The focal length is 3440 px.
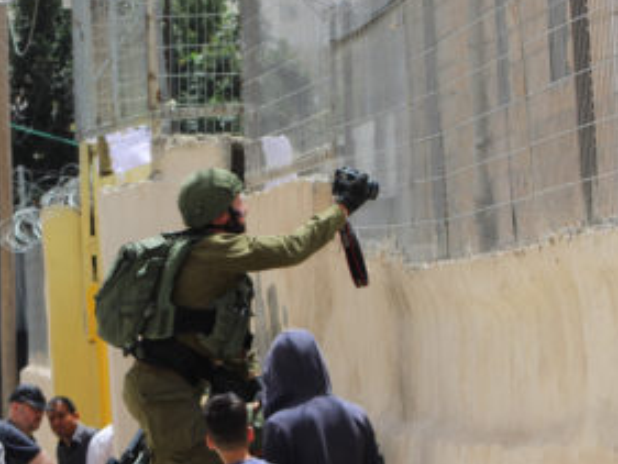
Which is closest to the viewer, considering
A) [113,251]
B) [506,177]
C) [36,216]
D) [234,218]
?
[506,177]

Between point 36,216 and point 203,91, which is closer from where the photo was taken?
point 203,91

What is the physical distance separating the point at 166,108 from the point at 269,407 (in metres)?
6.97

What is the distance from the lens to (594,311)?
31.9 ft

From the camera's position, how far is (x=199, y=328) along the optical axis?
42.6ft

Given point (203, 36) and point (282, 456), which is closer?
point (282, 456)

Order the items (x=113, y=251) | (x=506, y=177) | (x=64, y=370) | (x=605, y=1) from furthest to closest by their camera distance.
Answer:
1. (x=64, y=370)
2. (x=113, y=251)
3. (x=506, y=177)
4. (x=605, y=1)

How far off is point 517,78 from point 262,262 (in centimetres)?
199

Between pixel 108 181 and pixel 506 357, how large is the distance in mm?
11323

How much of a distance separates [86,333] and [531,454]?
52.8 ft

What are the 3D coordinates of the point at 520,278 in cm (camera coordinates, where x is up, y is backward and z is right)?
(-15, -1080, 66)

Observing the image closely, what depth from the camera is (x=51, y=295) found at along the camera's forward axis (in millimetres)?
26547

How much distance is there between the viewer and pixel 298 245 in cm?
1220

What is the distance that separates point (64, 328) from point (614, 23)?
17.7 metres

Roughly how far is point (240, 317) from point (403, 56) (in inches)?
46.5

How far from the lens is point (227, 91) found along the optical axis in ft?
65.4

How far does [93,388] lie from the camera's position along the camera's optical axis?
26.4m

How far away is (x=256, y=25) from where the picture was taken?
17.6 m

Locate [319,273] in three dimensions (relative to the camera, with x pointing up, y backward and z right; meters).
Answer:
(-0.18, -14.91, 0.05)

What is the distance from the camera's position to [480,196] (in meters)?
11.5

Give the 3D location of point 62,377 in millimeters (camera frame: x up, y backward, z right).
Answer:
(-1117, -26447, -1896)

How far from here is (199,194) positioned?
12.8 metres

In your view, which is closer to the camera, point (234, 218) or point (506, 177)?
point (506, 177)
